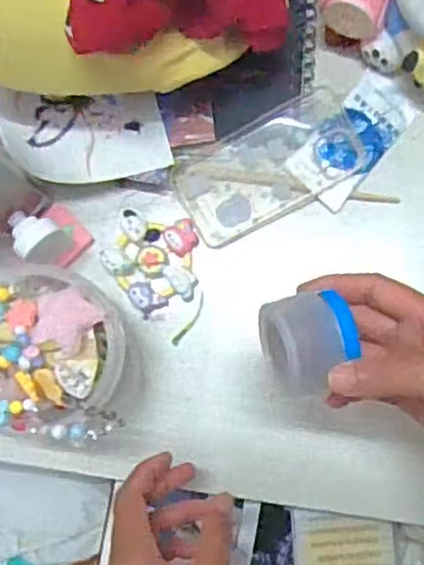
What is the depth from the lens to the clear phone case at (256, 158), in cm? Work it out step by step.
Edges: (187, 214), (350, 122)
Real span parallel to the image plane ~ 15.3 cm
Span in the image = sqrt((350 - 187)**2 + (214 - 122)**2) = 187 px
Focal length ~ 690 px
Distance from the camera = focal length * real span / span in the image = 690 * 15.3 / 187 = 56.5 cm
